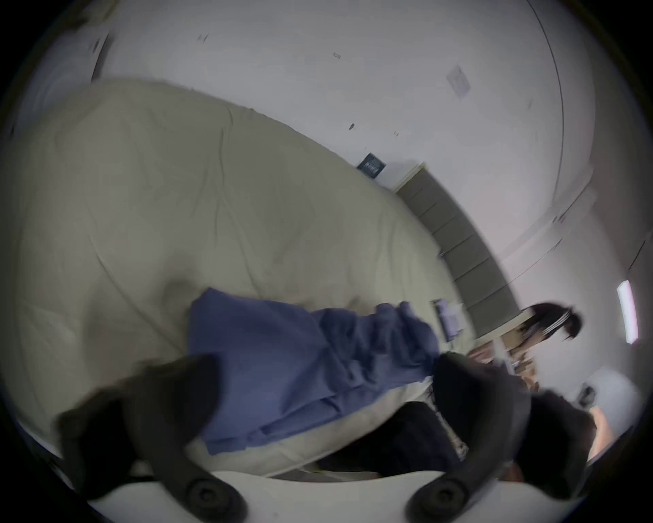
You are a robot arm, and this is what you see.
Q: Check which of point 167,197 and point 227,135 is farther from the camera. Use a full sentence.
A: Checking point 167,197 against point 227,135, the farther from the camera turns out to be point 227,135.
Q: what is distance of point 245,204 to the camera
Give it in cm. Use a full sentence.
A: The distance between the camera and point 245,204 comes out to 33.2 centimetres.
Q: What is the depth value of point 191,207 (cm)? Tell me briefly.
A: Point 191,207 appears at a camera distance of 23.5 centimetres.
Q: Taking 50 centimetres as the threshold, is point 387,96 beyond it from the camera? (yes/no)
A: yes
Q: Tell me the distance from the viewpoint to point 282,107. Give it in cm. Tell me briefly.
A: Point 282,107 is at a depth of 77.2 centimetres.
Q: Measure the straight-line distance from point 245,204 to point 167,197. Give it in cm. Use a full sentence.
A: Measured point to point, point 245,204 and point 167,197 are 14.8 centimetres apart.
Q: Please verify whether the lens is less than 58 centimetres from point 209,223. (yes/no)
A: yes
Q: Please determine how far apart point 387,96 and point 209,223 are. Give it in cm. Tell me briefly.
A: The distance separating point 387,96 and point 209,223 is roughly 116.7 centimetres.
